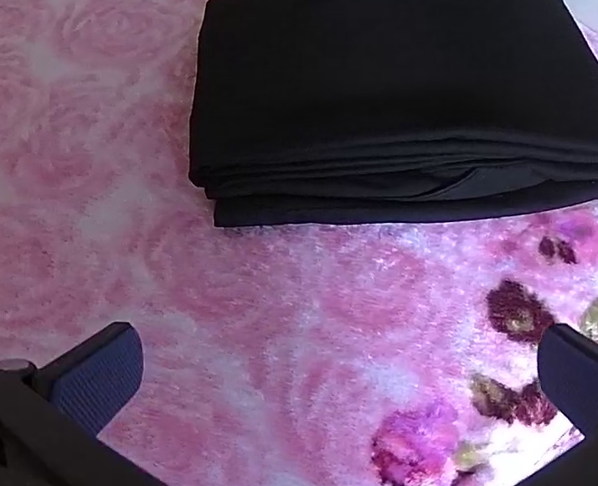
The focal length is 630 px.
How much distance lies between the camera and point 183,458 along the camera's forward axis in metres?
0.336

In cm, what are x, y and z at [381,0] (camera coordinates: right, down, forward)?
(7.3, -21.8, 52.9)

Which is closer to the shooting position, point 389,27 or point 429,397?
point 429,397

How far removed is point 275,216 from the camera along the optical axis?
0.419m

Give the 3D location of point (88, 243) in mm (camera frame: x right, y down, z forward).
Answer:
(-144, 2, 411)

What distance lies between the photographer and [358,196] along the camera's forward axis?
16.61 inches

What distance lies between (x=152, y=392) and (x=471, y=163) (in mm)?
264

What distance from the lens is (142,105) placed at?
1.584 feet

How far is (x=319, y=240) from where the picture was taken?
42.0 cm

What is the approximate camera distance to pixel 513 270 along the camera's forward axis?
0.406 meters

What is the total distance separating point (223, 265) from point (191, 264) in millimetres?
21

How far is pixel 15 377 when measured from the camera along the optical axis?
9.6cm

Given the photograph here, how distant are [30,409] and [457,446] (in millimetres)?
304

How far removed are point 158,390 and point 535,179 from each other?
0.296 meters

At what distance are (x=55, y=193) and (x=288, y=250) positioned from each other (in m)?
0.178

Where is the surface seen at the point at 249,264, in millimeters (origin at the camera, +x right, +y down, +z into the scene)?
(-33, 14, 407)

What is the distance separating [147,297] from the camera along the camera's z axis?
0.391 metres

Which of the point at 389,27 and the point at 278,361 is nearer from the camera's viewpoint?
the point at 278,361

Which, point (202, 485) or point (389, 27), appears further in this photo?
point (389, 27)

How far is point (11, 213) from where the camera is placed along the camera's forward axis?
425 millimetres

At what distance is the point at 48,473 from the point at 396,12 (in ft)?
1.702
